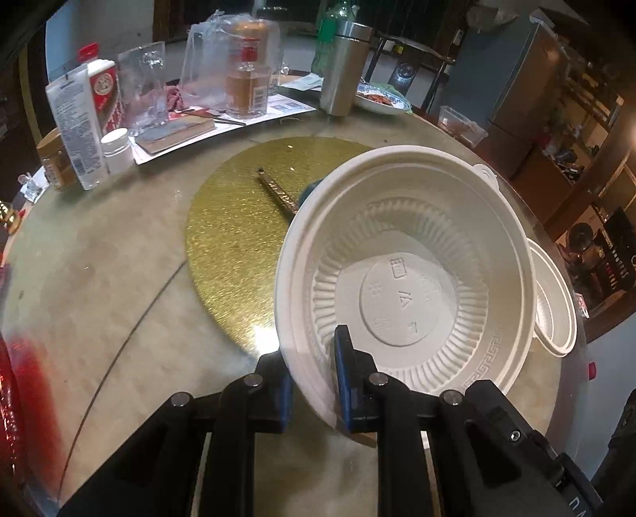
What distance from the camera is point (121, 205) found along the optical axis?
0.220m

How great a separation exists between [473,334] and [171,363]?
0.213 meters

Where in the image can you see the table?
[99,258]

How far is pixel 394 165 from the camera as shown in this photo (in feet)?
0.370

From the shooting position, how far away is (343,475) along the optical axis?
0.440 feet

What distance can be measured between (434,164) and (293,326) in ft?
0.352

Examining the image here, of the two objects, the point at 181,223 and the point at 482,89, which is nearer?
the point at 181,223

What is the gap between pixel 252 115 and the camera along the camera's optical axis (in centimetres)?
31.6

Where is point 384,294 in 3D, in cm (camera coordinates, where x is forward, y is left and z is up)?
(13.6, -3.9, -1.5)

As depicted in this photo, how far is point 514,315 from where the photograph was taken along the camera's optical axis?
10.6 cm

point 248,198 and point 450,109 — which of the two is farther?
point 450,109

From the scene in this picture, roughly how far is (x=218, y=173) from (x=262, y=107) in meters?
0.169

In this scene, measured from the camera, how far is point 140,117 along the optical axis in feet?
0.805

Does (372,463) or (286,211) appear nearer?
(372,463)

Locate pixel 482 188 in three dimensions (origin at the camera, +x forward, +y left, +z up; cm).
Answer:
(10.9, -9.3, 4.5)

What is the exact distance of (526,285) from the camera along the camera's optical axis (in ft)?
0.341

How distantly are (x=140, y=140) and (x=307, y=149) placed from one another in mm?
234

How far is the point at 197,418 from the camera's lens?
0.060 meters
